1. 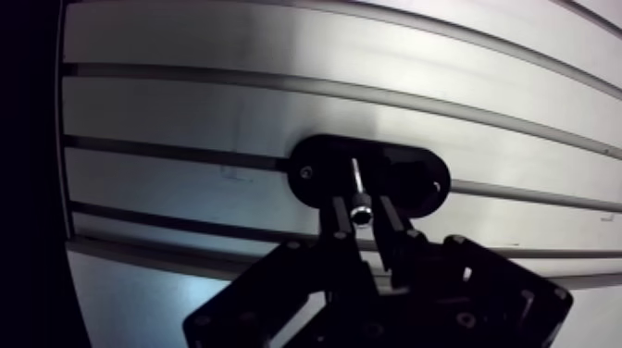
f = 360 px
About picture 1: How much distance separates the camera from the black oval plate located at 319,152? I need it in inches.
8.2 inches
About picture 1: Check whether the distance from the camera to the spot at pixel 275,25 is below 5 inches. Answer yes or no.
no
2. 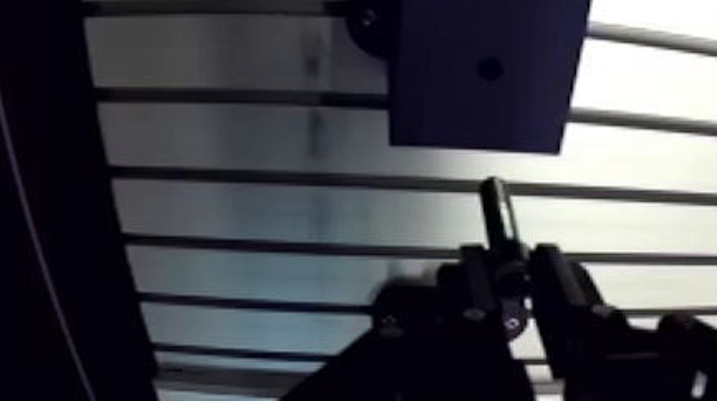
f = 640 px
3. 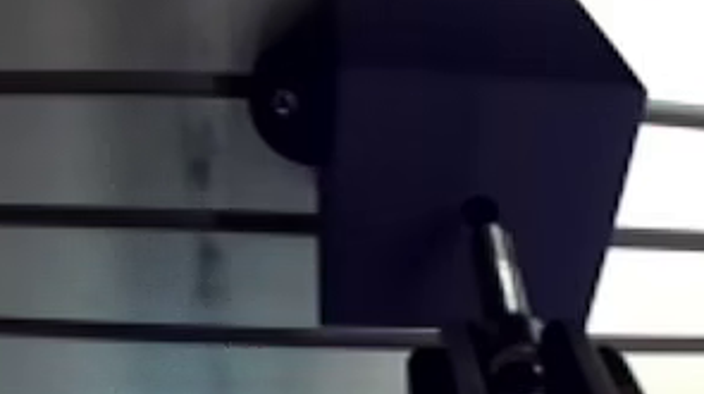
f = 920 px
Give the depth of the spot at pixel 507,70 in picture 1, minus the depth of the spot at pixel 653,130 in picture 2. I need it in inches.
-5.4 inches
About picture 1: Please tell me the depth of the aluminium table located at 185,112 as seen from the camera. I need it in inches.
8.1 inches
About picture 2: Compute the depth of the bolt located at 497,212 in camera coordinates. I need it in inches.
7.6 inches
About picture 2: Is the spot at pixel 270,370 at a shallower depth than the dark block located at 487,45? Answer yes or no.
no
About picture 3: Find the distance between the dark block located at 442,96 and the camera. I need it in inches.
8.2 inches
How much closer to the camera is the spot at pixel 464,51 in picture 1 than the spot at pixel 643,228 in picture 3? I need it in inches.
4.9 inches
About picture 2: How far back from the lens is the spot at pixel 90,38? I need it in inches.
12.2 inches
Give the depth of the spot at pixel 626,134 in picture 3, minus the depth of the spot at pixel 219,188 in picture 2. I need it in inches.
-5.8 inches
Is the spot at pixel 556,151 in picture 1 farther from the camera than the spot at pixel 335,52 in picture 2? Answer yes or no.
no
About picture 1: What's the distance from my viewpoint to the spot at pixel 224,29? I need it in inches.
7.5 inches
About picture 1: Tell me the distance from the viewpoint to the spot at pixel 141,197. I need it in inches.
8.8 inches
